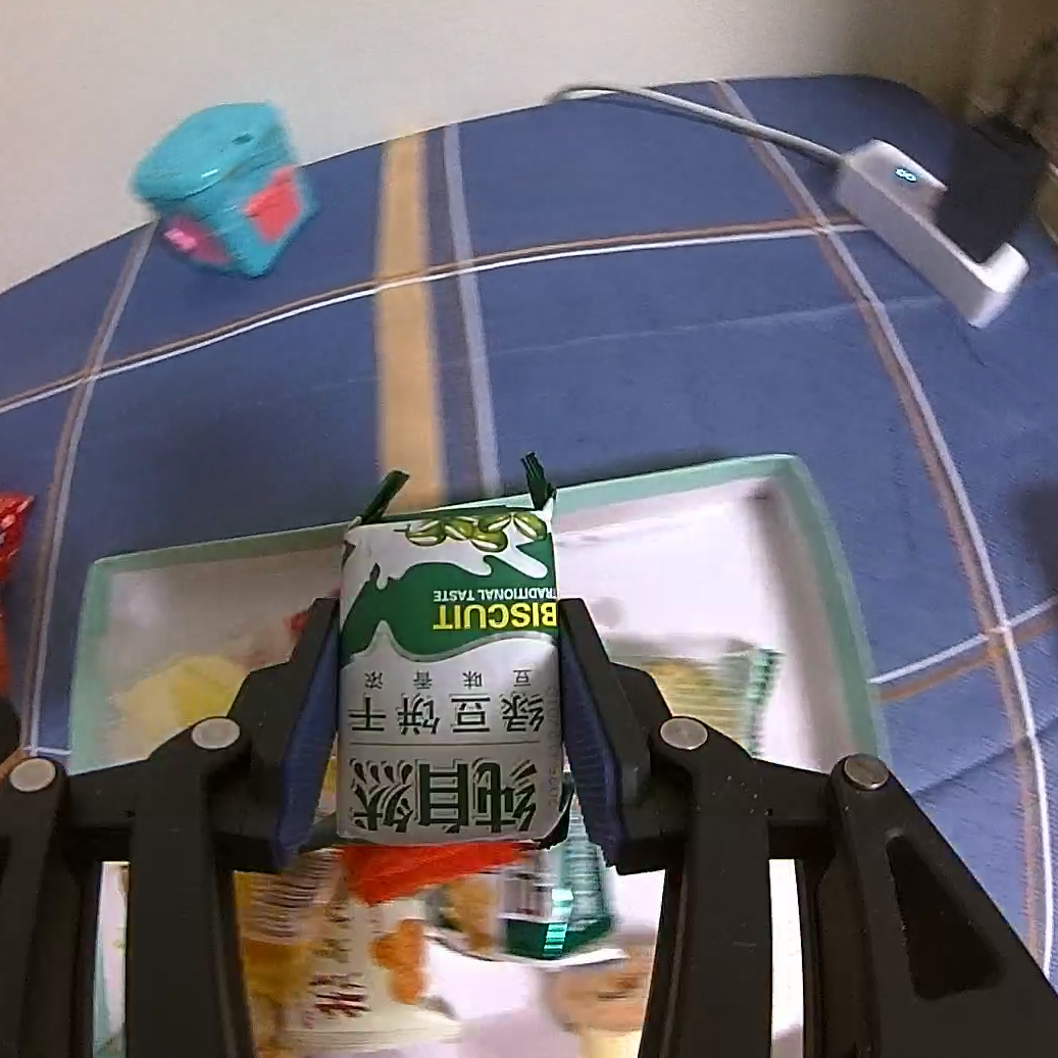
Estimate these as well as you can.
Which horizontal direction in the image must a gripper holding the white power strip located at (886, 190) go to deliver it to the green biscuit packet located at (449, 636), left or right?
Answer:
left
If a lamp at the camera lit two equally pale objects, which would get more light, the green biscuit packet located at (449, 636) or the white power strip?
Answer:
the green biscuit packet
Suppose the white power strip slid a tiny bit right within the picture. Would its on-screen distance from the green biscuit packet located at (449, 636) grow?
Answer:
yes
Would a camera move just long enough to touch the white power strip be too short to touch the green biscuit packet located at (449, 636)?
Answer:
no
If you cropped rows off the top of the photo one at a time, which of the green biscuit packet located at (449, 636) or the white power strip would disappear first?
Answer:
the white power strip
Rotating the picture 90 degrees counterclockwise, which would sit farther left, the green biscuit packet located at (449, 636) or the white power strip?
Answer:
the white power strip
